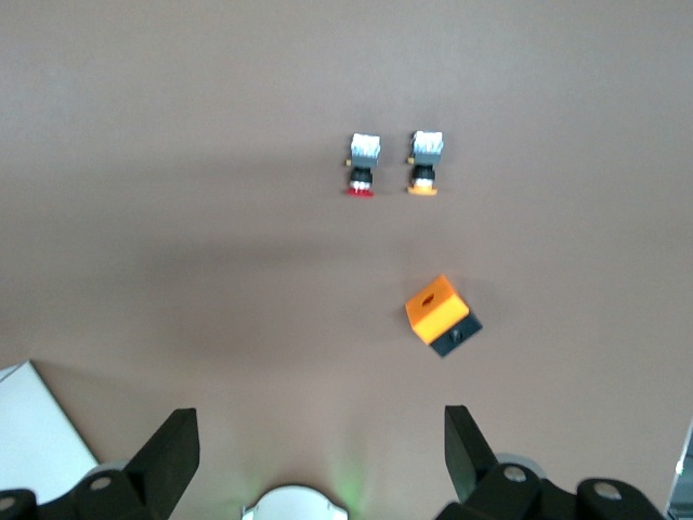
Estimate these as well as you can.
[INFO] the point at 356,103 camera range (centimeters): 52.6
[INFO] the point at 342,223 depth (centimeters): 57.8
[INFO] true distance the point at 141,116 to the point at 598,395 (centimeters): 79.2
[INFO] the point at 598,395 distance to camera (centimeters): 67.1
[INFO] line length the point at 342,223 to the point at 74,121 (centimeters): 37.0
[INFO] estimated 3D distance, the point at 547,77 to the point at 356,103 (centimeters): 23.8
